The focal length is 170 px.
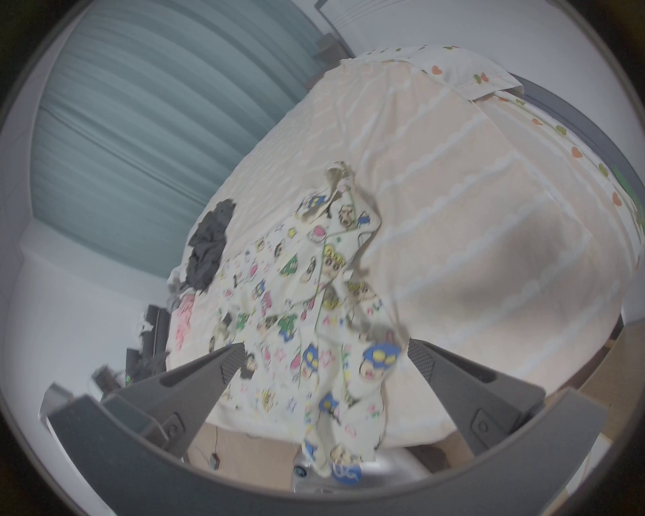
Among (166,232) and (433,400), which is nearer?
(433,400)

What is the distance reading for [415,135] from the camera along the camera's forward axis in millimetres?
234

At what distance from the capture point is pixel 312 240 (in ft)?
1.05

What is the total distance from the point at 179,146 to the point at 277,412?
1800 millimetres

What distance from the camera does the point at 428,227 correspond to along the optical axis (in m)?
0.21

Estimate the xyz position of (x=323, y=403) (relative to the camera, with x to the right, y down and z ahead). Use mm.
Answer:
(2, 192, 188)

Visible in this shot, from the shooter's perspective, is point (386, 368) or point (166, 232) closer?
point (386, 368)

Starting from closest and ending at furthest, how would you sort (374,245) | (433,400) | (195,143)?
(433,400) < (374,245) < (195,143)

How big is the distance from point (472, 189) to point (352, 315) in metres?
0.23

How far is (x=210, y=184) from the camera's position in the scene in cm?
139.5

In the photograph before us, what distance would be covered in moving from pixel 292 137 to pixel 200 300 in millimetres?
790

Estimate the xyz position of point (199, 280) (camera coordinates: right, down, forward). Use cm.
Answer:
(-47.8, 8.9, 58.7)

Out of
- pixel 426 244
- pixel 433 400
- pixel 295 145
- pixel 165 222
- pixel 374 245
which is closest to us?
pixel 433 400

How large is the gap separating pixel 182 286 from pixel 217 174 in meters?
1.16

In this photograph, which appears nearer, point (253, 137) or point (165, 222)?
point (253, 137)

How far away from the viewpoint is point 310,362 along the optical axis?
8.80 inches

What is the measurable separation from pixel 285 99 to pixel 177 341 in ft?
5.68

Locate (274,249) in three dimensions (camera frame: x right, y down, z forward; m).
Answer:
(-0.113, -0.020, 0.401)

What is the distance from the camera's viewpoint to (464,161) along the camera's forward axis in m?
0.19

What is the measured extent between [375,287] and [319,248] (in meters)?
0.12

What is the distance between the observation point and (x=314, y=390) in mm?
199

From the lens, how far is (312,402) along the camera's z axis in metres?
0.19

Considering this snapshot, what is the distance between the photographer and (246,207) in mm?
640
